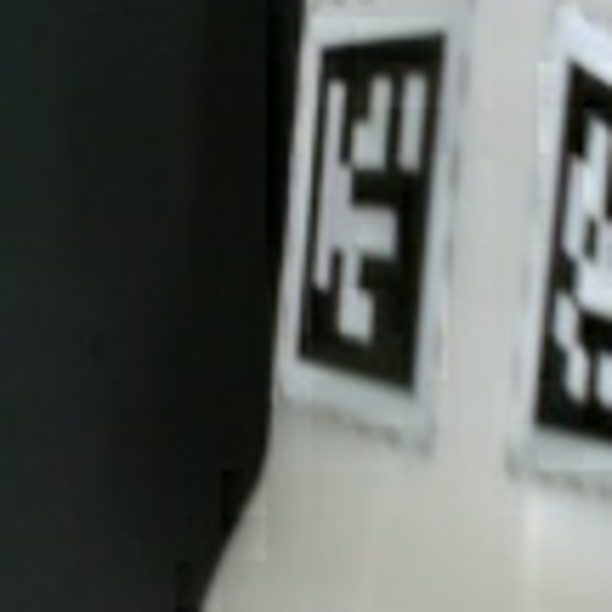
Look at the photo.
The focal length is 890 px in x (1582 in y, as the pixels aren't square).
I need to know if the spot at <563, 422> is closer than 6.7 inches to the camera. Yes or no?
Yes.
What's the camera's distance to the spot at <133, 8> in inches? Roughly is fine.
5 inches.
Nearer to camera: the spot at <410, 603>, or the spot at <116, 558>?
The spot at <410, 603>.
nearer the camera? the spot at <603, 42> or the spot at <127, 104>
The spot at <603, 42>.
